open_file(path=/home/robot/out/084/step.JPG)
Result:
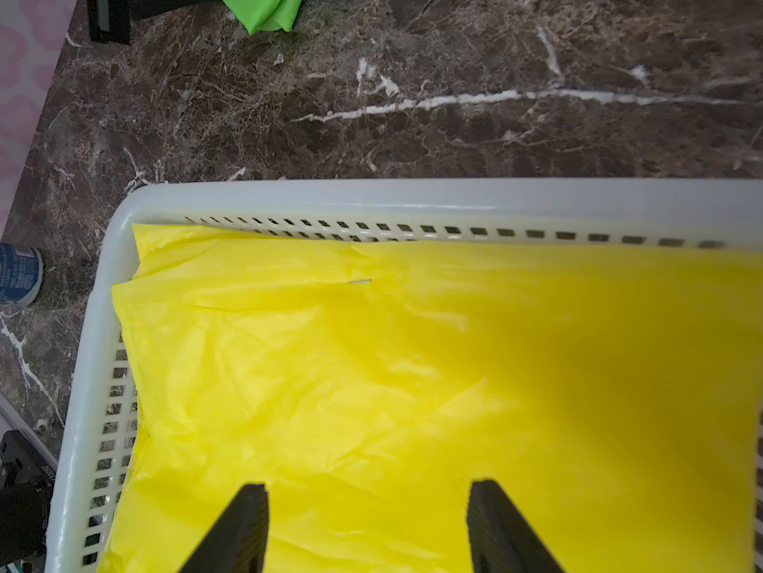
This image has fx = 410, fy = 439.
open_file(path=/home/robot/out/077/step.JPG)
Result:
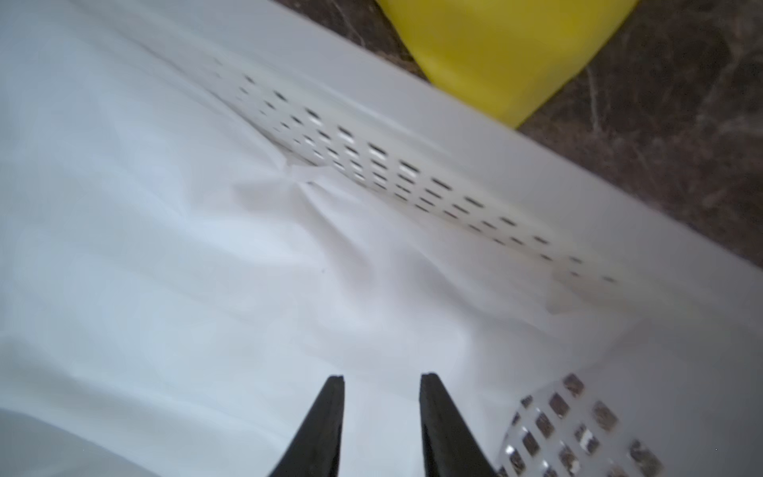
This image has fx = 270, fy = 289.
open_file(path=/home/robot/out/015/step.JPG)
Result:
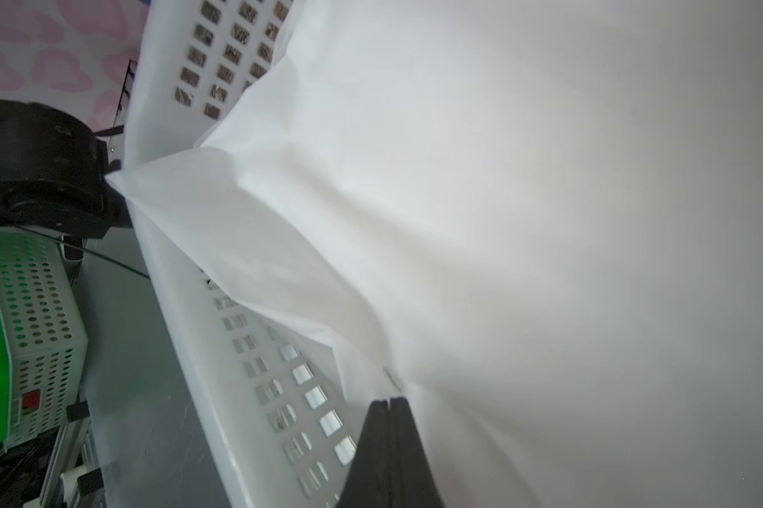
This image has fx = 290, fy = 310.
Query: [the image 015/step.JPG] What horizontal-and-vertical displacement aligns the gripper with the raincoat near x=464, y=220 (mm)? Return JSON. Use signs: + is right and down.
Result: {"right_mm": 33, "down_mm": -47}
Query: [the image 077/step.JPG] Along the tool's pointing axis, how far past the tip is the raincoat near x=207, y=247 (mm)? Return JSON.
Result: {"estimate_mm": 70}
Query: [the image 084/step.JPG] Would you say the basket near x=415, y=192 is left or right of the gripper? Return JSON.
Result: {"estimate": "right"}
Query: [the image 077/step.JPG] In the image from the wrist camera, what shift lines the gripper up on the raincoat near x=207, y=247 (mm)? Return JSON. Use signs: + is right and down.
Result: {"right_mm": -98, "down_mm": -16}
